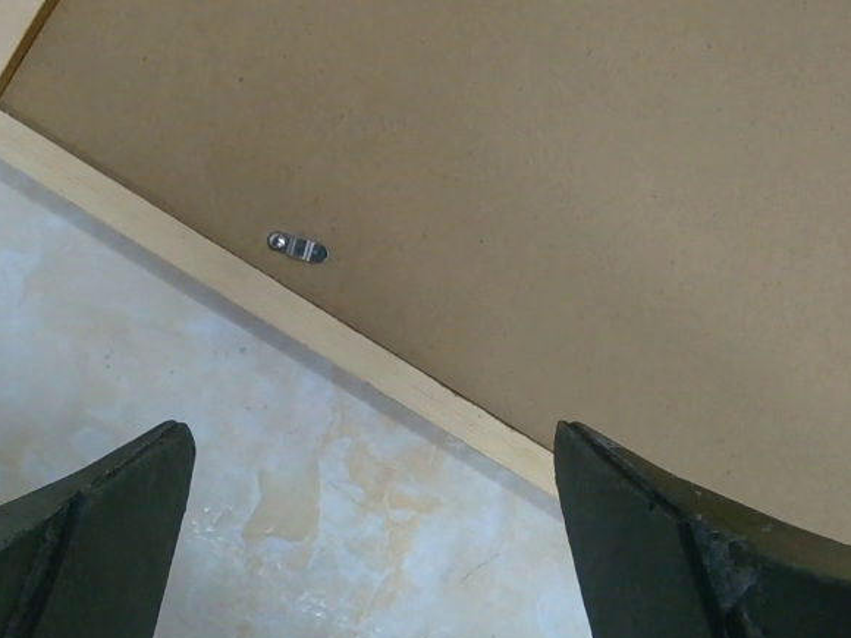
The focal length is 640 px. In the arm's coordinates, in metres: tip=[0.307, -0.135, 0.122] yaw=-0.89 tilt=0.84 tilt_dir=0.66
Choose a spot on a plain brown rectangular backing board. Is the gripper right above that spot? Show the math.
Plain brown rectangular backing board: at (634, 197)
Spot straight below the gripper: (364, 392)
Offset right in the picture ≈ 0.109 m
Offset up in the picture ≈ 0.079 m
Picture right, in the arm's axes = (cos(yaw), sin(yaw)) = (cos(-0.89), sin(-0.89)) = (0.629, -0.777)
Picture up, in the arm's axes = (-sin(yaw), cos(yaw)) = (0.777, 0.629)
Move = offset right × picture right + offset up × picture up = 0.109 × (0.629, -0.777) + 0.079 × (0.777, 0.629) = (0.130, -0.035) m
New position = tip + move = (0.307, -0.135) + (0.130, -0.035) = (0.437, -0.170) m
Distance to move = √(0.130² + (-0.035)²) = 0.135 m
Lined up (within 0.02 m)? 0.135 ≥ 0.02, so no
